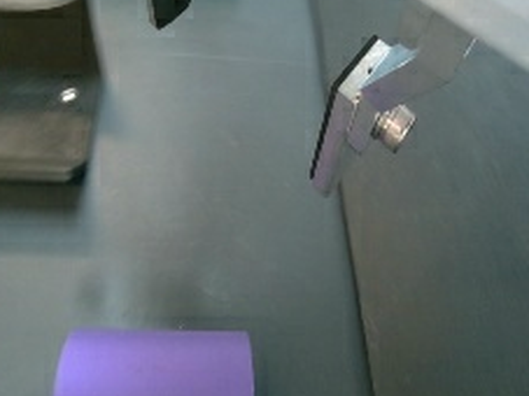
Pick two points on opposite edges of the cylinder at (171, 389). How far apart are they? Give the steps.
Real span: about 9.9 cm
Opposite edges: (54, 389), (252, 389)
Span in the image = 252 - 54 = 198 px
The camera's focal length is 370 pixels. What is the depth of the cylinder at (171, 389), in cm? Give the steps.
Distance = focal length * real span / span in the image = 370 * 9.9 / 198 = 18.5 cm
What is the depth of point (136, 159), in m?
0.296
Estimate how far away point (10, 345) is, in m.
0.229
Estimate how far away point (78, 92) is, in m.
0.311
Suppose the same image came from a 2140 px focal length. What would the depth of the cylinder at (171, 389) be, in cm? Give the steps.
Distance = focal length * real span / span in the image = 2140 * 9.9 / 198 = 107.0 cm
